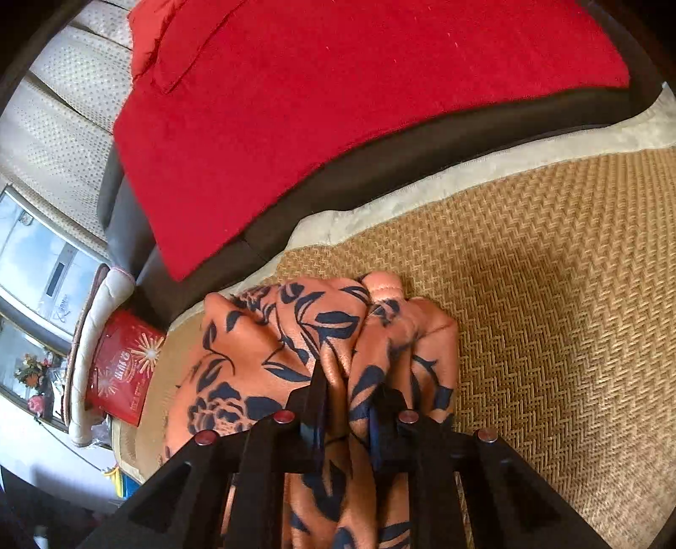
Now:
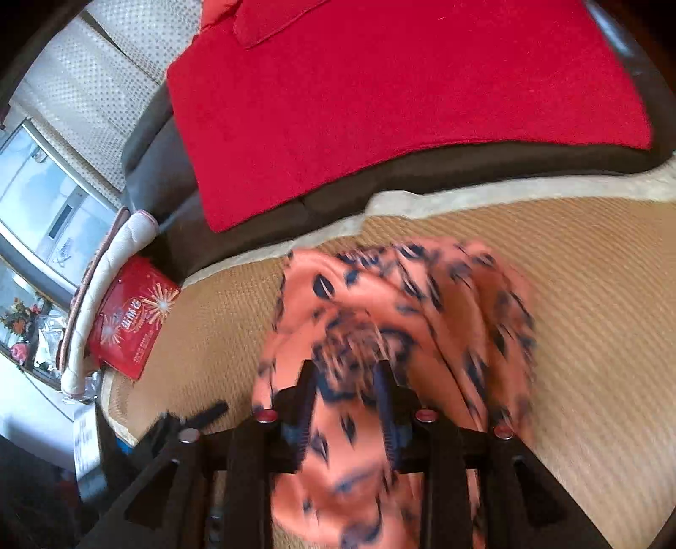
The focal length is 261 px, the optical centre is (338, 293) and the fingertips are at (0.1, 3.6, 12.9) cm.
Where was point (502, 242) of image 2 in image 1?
[422, 256]
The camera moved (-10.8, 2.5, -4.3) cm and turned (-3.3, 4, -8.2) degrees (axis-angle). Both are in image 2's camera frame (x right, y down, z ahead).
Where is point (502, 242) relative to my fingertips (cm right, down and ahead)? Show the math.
Same point in image 1: (422, 256)
Lens distortion: too large to triangulate
Depth by eye: about 22.1 cm
Right of the camera: about 16.5 cm
Down from the camera: about -5.2 cm
From the fingertips = (right, down, depth) - fingertips = (16.5, -5.2, 22.1) - (0.1, 3.6, 12.9) = (16.4, -8.8, 9.2) cm
Between the fingers? no
